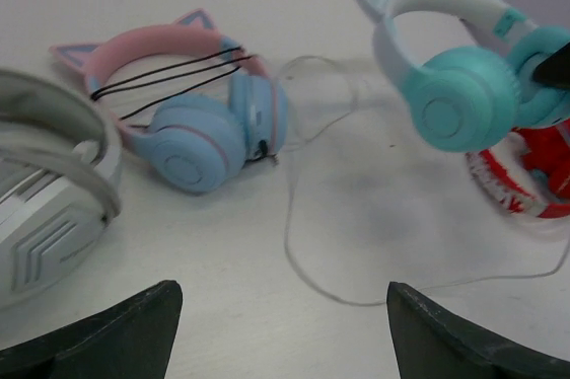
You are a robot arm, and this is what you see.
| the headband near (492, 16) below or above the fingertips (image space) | Above. |
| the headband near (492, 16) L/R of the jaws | Right. |
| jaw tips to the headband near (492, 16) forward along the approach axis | 36.0 centimetres. |
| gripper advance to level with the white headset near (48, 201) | 8.9 centimetres. |
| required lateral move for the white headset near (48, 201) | Left. |
